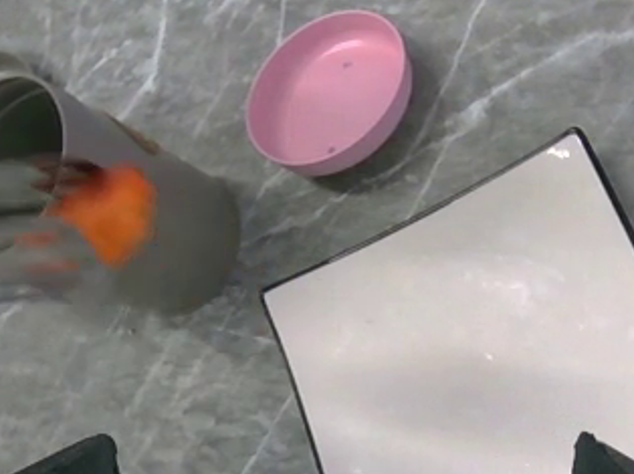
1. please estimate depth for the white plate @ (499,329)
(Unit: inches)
Approx. 17.3 in
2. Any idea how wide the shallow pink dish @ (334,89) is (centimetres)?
Approx. 11.1 cm
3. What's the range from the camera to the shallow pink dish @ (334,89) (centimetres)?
Approx. 51.7 cm
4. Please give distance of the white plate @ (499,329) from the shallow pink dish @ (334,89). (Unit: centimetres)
Approx. 20.1 cm
